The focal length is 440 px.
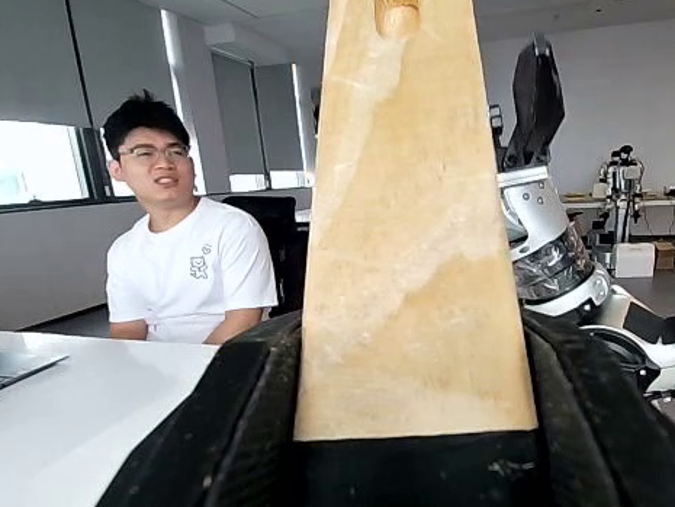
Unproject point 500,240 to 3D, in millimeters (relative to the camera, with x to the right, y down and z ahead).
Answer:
(31, -3, 80)

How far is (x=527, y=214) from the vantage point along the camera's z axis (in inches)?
11.97

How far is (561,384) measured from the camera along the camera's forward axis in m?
0.059

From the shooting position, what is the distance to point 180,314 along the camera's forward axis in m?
1.202

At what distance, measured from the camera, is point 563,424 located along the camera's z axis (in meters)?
0.056

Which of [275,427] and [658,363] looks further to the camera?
[658,363]

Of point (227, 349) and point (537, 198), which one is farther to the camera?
point (537, 198)

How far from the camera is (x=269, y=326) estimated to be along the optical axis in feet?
0.269

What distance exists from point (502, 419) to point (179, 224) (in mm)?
1228

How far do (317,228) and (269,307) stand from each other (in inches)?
44.88

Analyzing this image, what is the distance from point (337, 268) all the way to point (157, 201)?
47.14 inches

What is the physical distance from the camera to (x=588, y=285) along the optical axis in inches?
12.08

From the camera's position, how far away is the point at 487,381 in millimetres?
69

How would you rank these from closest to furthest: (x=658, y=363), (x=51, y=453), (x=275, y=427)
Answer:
(x=275, y=427) < (x=658, y=363) < (x=51, y=453)

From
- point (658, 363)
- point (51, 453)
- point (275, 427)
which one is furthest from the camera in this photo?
point (51, 453)

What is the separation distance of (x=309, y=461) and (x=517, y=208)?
27.9 centimetres

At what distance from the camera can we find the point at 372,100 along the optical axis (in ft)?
0.314

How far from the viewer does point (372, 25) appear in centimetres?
10.3

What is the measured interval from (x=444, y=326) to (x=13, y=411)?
0.915m

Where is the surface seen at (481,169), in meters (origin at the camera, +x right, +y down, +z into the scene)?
(0.029, -0.017, 0.086)

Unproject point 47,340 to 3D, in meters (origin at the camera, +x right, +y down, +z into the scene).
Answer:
(-0.641, 0.200, 1.080)

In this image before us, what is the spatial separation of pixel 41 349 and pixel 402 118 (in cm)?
115.8

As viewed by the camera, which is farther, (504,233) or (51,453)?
(51,453)
